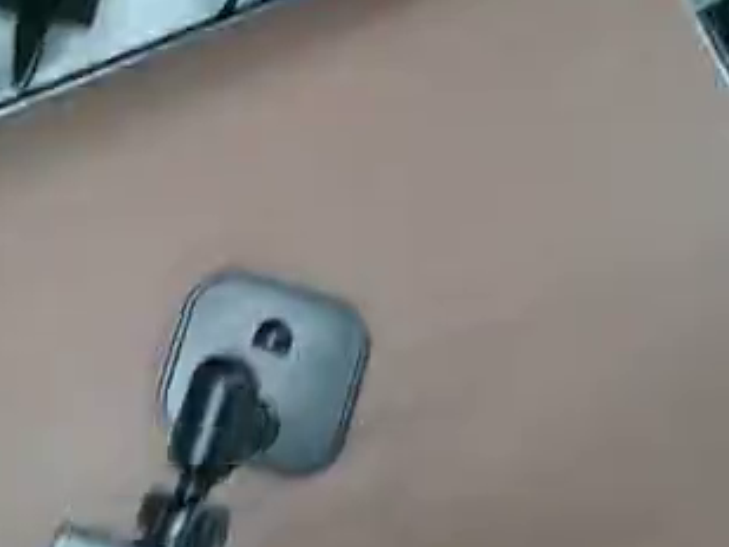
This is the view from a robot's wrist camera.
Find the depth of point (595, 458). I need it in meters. 0.619 m
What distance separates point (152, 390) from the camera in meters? 0.597 m
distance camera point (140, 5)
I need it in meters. 0.660 m
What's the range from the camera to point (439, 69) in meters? 0.669 m
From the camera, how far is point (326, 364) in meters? 0.593 m
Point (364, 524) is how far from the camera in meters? 0.593 m
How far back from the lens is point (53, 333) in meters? 0.598 m
